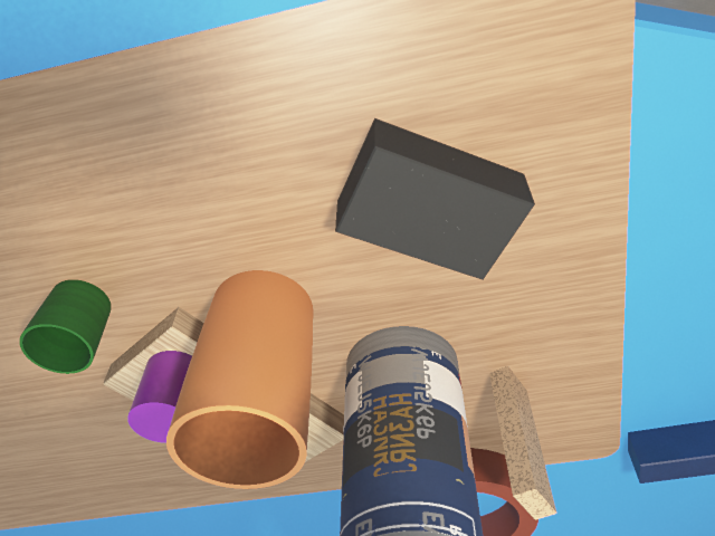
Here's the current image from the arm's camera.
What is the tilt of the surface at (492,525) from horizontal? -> roughly 90°
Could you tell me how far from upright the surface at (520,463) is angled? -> roughly 0°
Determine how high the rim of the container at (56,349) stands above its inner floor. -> roughly 3.0 cm
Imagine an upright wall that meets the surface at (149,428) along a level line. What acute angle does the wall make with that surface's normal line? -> roughly 0°
